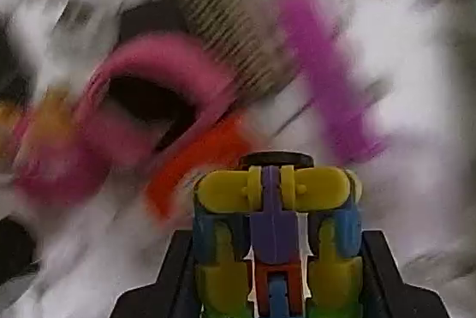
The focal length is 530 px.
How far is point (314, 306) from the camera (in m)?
0.106
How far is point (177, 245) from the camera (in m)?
0.110
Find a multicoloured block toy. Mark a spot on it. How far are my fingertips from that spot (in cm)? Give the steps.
Where the fingertips would meet: pixel (276, 255), depth ≈ 12.9 cm
Multicoloured block toy: pixel (243, 212), depth ≈ 10.7 cm
Forward = object depth − fingertip depth = 10.7 − 12.9 = -2.2 cm
Right of the fingertips ≈ -0.7 cm
Down from the fingertips ≈ -1.6 cm
Total distance = √(forward² + right² + down²) = √((-2.2)² + (-0.7)² + (-1.6)²) = 2.8 cm
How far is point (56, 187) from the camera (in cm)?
19.6
